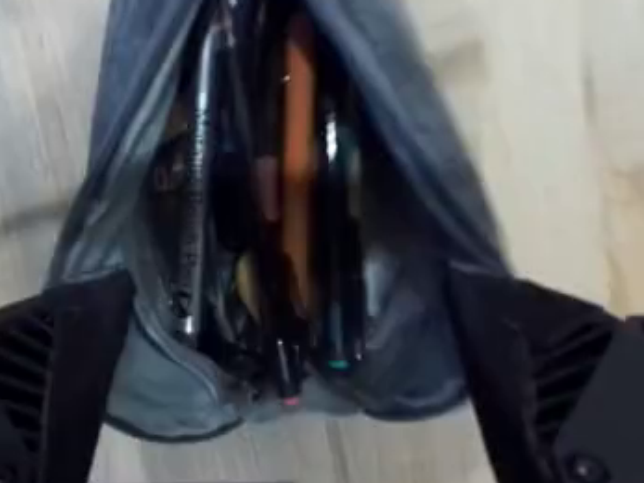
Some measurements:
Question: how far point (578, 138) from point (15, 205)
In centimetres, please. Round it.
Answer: ~24cm

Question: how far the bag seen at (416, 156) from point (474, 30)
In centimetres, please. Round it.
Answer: ~11cm

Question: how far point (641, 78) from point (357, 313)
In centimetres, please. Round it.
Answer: ~16cm

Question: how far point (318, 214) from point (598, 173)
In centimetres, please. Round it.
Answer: ~14cm

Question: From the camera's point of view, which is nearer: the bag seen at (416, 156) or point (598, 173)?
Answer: the bag seen at (416, 156)

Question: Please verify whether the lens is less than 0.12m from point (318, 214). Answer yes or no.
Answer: no

